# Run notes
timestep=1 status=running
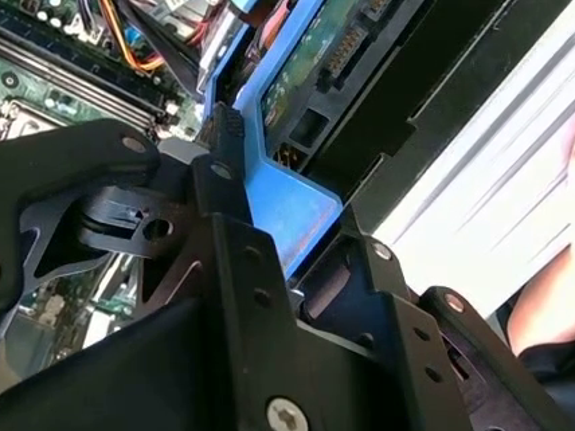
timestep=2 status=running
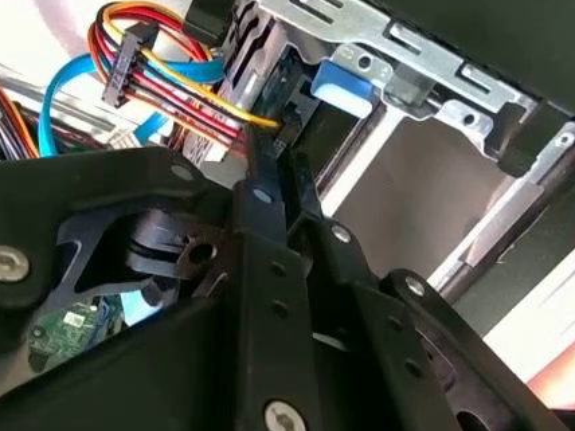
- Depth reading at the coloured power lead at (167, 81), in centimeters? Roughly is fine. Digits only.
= 15
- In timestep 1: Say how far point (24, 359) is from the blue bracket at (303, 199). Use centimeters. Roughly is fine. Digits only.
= 34
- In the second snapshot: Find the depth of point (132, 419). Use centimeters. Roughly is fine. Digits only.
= 6
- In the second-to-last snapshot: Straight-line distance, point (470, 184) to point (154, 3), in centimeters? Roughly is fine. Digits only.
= 29
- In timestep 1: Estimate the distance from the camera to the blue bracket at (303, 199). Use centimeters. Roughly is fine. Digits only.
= 13
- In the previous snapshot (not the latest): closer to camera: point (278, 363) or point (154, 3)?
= point (278, 363)
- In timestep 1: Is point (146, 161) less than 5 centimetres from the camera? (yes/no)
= no
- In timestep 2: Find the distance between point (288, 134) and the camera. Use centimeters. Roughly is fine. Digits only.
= 16
